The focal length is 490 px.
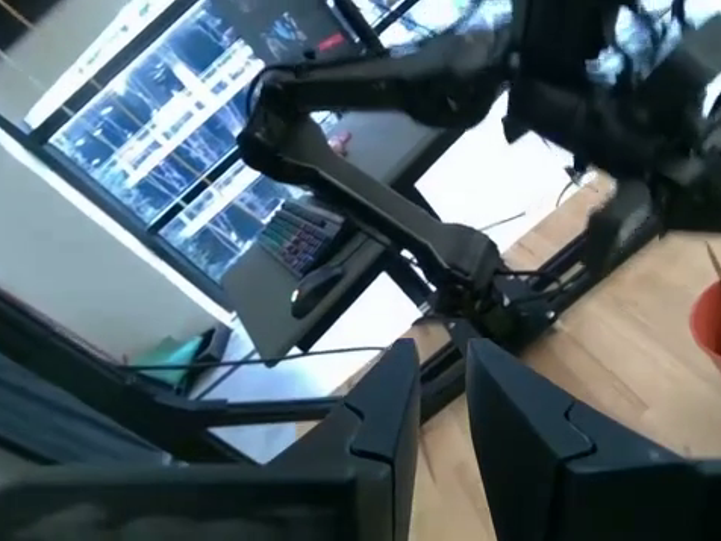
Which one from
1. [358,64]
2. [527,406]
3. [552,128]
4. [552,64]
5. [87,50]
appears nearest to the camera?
[527,406]

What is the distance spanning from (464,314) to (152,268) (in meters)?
3.256

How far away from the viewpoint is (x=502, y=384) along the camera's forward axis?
7.8 centimetres

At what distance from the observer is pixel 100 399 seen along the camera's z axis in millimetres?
520

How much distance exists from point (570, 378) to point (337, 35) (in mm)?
702

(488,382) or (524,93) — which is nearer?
(488,382)

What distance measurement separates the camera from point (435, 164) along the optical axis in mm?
916

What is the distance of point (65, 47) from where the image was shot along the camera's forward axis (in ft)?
10.091

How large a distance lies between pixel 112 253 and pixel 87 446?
1.291 m

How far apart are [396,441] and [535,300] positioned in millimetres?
572

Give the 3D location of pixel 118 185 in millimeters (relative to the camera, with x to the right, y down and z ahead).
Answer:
(-1598, -566, 3410)

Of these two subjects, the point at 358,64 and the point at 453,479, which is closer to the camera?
the point at 358,64

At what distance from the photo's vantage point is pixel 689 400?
0.420 metres

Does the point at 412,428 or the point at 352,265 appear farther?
the point at 352,265

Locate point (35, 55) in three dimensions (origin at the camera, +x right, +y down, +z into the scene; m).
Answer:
(-1.917, -1.277, 3.066)

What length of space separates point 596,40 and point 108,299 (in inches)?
144.39

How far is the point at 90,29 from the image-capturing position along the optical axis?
10.052 feet

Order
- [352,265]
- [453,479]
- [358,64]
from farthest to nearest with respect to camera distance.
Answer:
[352,265] → [453,479] → [358,64]

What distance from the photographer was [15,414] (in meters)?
2.435

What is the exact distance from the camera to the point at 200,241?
3.623 metres

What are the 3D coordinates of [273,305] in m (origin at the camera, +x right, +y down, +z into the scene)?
(-0.175, 0.071, 1.028)

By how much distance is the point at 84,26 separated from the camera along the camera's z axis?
3.052 m

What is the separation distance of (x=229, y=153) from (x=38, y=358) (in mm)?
3166
